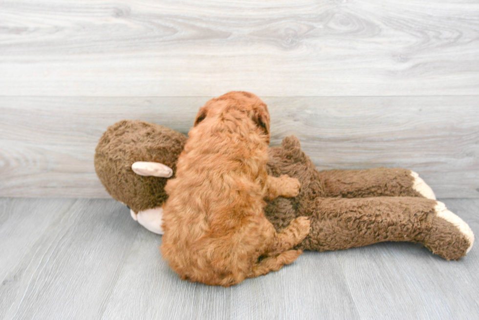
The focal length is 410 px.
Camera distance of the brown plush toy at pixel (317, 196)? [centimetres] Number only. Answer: 72.0
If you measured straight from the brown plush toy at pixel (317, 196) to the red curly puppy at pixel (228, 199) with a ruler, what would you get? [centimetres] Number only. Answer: 21.5
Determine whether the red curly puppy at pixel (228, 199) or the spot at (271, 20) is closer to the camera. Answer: red curly puppy at pixel (228, 199)
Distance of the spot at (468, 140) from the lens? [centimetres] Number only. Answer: 77.8
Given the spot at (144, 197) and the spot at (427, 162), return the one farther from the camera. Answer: spot at (427, 162)
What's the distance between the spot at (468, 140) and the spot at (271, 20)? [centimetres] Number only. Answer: 44.2
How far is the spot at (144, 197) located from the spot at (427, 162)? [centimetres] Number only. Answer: 54.4
